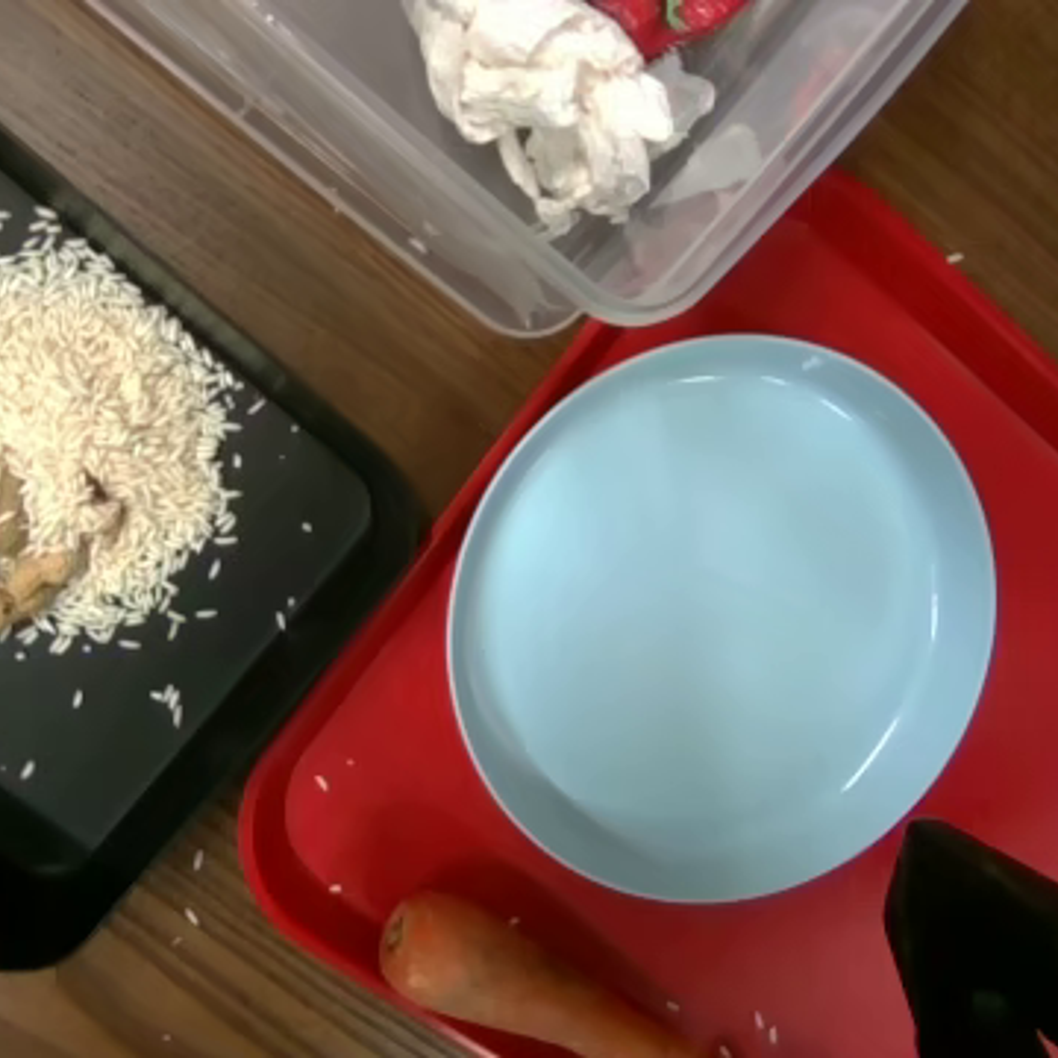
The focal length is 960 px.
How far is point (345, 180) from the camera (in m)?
0.290
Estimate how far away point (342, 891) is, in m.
0.320
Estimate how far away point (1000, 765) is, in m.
0.349
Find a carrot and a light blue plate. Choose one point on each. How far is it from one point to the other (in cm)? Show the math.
Carrot: at (462, 965), depth ≈ 29.4 cm
Light blue plate: at (721, 592), depth ≈ 32.3 cm
Offset in the image plane ≈ 14.4 cm
Depth offset = 32.3 − 29.4 = 2.9 cm
Straight-line distance = √(offset in the image plane² + depth offset²) = √(14.4² + 2.9²) = 14.7 cm
